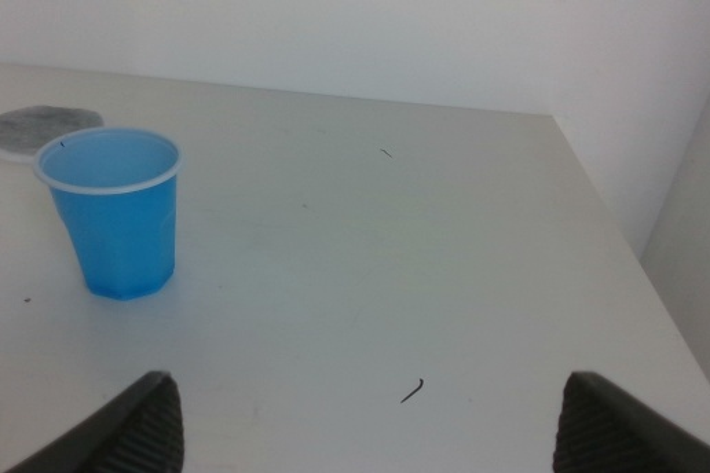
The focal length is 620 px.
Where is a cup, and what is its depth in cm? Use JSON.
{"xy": [108, 167], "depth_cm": 34.5}
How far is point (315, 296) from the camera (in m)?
0.361
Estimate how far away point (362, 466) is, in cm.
27.6
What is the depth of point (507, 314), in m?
0.370
